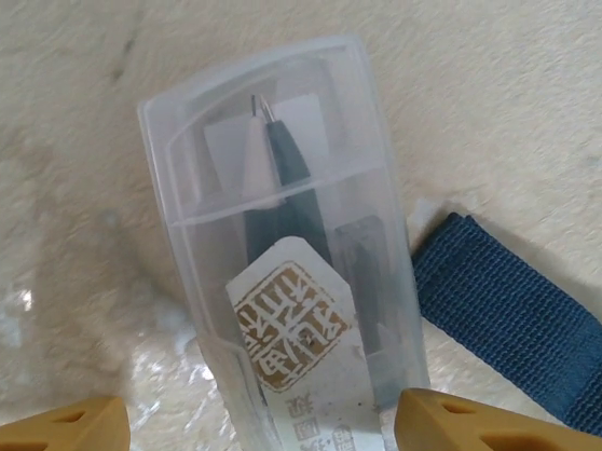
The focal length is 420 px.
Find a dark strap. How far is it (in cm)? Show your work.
Pixel: (479, 291)
Opposite edges: (492, 366), (556, 287)
Span in pixels = √((556 − 492)² + (366 − 287)²) = 102 px
Physical span ≈ 2.6 cm
Distance = focal length × physical span ÷ span in pixels = 420 × 2.6 ÷ 102 = 10.7 cm
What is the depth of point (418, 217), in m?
0.097
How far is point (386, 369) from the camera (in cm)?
9.2
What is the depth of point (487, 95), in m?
0.090
